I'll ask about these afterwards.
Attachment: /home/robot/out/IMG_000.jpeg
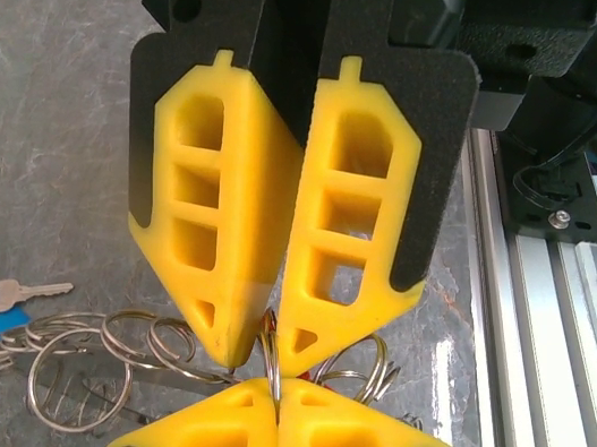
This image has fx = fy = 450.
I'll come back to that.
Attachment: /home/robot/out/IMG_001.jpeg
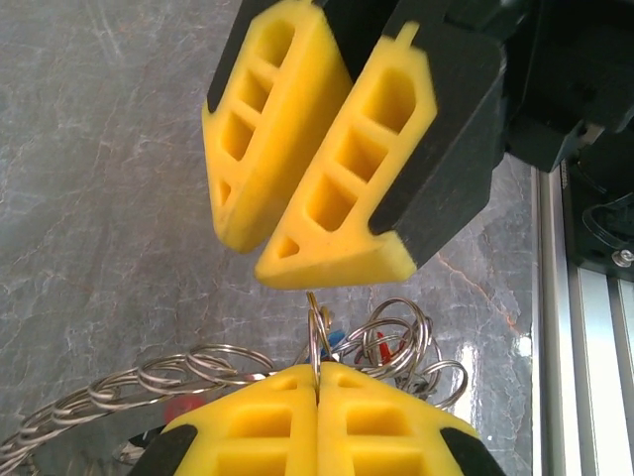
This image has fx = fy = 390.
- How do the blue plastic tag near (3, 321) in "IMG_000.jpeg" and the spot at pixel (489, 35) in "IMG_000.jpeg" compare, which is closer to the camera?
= spot at pixel (489, 35) in "IMG_000.jpeg"
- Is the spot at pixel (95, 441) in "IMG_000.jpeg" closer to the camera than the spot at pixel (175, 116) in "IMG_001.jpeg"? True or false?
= True.
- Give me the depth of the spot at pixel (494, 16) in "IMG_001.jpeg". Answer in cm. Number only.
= 6.8
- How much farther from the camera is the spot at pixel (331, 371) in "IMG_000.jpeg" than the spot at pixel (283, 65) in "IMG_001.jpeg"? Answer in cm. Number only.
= 15.9
